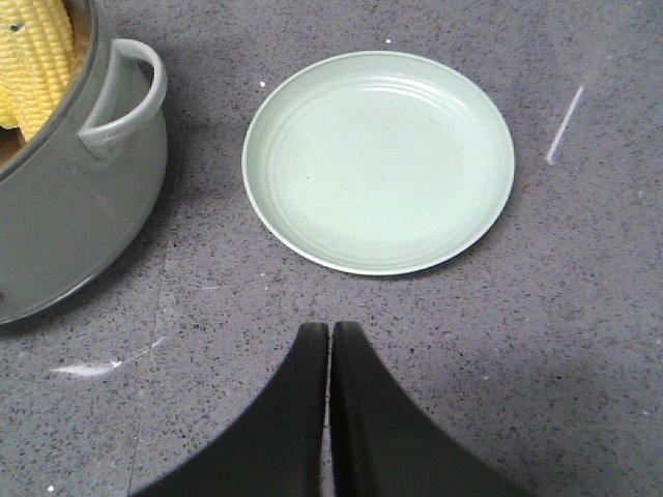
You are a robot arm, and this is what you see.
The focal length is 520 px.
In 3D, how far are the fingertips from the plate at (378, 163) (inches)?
around 11.5in
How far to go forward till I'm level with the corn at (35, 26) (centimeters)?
around 21.5cm
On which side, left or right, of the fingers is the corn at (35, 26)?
left
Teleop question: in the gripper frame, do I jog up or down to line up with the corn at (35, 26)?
up
